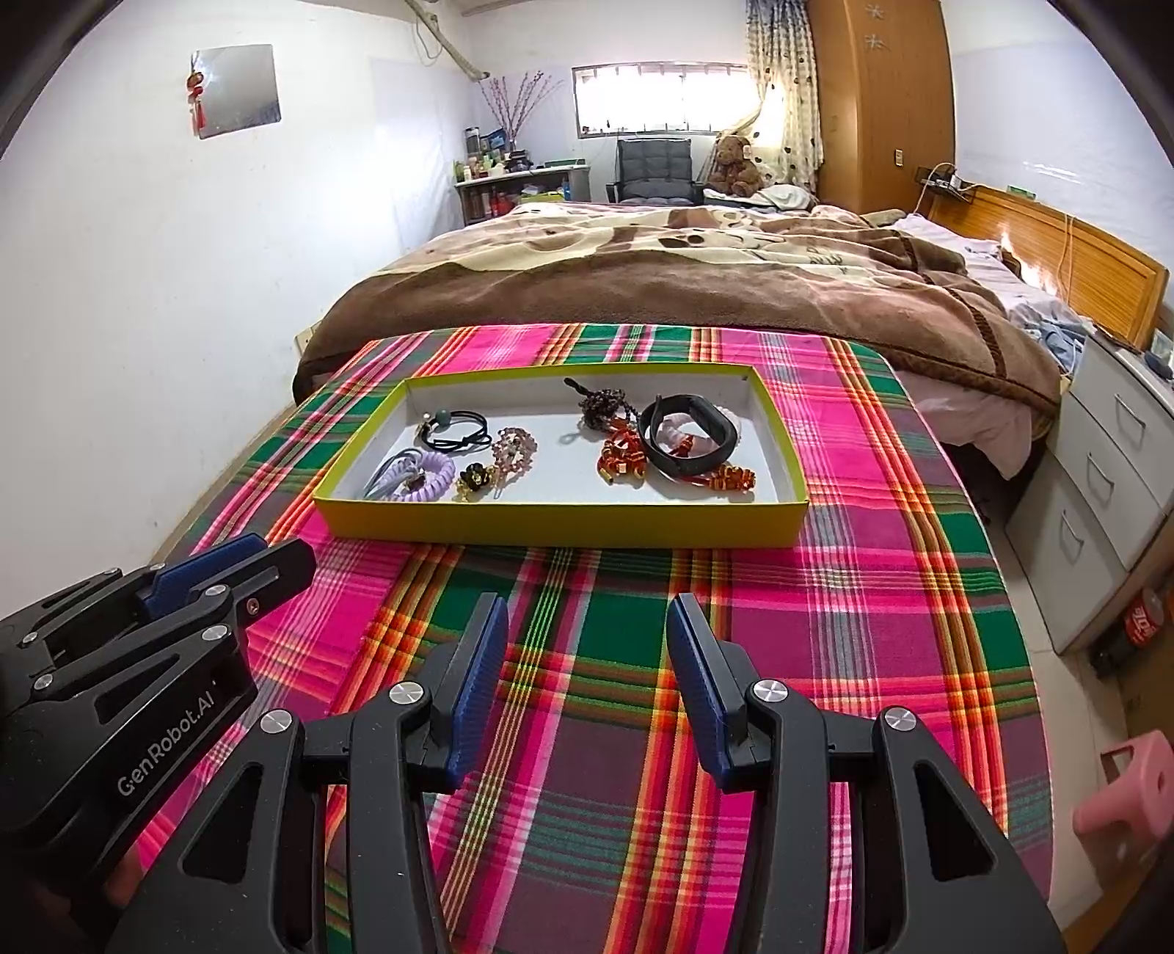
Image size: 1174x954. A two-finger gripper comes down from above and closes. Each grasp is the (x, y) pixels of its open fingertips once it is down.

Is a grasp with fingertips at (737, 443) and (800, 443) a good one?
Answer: Yes

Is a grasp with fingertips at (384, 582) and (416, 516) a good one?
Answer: No

